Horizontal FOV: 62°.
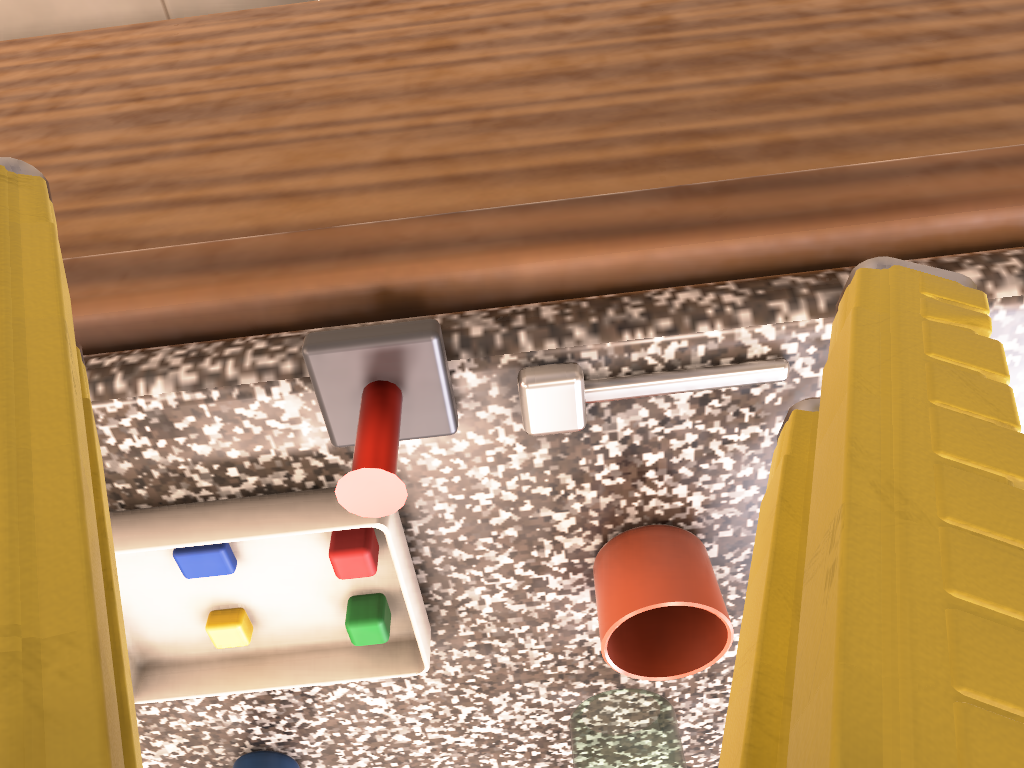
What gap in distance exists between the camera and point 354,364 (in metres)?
0.369

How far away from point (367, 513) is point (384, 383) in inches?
2.41

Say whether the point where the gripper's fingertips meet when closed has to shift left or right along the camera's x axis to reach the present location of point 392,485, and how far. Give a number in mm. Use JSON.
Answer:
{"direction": "left", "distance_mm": 37}

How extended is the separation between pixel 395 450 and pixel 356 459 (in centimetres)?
1.7

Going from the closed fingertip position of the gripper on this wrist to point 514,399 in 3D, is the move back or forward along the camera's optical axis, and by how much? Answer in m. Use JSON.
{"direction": "forward", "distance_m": 0.259}

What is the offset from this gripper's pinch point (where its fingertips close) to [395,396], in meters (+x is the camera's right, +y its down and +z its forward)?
(-0.042, 0.016, 0.225)

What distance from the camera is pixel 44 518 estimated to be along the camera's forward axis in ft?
0.246

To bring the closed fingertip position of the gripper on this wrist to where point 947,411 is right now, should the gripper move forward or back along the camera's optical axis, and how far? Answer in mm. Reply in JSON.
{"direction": "back", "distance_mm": 41}

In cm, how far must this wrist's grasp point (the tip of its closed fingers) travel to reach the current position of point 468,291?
27.0

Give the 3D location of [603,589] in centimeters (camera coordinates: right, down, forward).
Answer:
(4.8, 10.8, 45.0)

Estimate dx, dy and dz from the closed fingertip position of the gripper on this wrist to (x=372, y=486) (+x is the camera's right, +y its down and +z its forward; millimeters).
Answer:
(-45, 50, 186)

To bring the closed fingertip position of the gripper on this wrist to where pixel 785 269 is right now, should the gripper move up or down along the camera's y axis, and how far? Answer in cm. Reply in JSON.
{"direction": "up", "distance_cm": 4.5}

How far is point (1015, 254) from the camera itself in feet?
1.298

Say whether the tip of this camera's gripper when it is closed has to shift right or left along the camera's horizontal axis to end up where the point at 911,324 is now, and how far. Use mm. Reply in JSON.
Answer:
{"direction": "right", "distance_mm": 66}

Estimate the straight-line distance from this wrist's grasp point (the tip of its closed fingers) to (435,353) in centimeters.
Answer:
22.3

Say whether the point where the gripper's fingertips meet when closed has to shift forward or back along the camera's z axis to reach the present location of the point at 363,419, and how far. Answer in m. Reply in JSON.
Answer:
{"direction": "forward", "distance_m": 0.212}

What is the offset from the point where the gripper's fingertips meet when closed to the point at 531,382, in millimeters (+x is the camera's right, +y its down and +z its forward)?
(17, 10, 237)

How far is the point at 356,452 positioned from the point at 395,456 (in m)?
0.016

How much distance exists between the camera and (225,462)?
42.2 centimetres

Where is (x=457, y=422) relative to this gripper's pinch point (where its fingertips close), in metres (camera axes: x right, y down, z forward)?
(-0.017, 0.028, 0.252)
